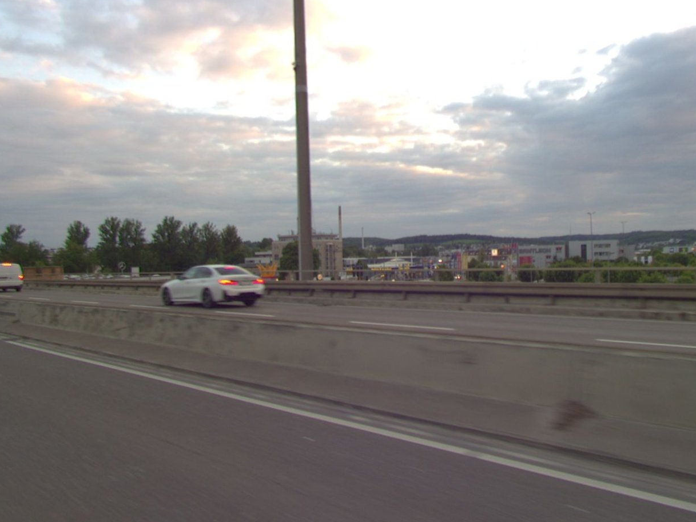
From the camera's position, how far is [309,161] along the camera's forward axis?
30.5 m

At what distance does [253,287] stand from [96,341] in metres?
6.65

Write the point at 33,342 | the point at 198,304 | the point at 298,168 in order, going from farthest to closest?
the point at 298,168, the point at 198,304, the point at 33,342

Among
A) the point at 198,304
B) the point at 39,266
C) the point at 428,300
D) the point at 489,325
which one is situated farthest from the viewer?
the point at 39,266

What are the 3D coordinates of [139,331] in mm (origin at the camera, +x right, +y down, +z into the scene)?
(-3914, 1302, 11163)

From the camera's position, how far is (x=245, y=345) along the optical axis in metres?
8.69

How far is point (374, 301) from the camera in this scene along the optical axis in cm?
1944

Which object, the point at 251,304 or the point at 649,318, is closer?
the point at 649,318

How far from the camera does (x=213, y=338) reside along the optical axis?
9315 millimetres

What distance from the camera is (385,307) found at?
18457 millimetres

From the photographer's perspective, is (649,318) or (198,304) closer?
(649,318)

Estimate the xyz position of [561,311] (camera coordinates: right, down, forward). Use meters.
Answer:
(5.48, 1.24, 14.17)

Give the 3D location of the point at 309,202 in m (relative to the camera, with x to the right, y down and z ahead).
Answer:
(-1.95, -3.01, 30.38)

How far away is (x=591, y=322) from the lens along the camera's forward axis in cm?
1239

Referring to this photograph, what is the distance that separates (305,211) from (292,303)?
30.7 ft

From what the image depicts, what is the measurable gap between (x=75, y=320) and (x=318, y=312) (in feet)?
21.1

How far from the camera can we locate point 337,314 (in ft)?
52.8

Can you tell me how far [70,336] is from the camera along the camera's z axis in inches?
505

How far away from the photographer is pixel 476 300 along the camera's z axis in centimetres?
1676

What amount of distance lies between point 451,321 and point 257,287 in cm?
711

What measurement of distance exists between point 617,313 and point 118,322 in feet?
36.4

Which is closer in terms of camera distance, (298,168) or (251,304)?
(251,304)

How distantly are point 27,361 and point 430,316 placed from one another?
8946 millimetres
